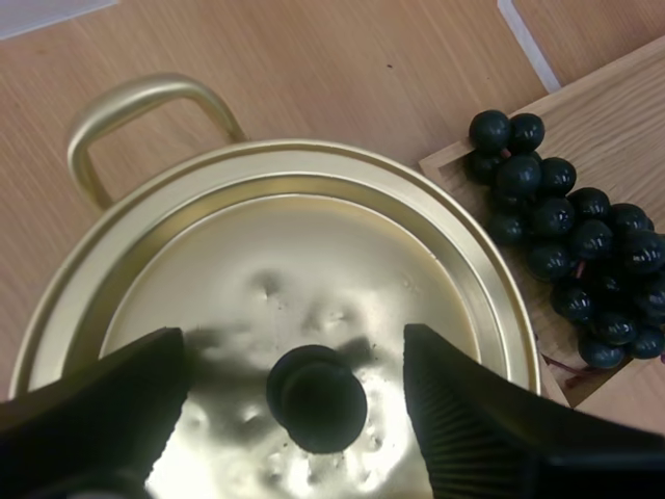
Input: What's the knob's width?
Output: 2.4 cm
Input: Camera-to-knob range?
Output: 10.7 cm
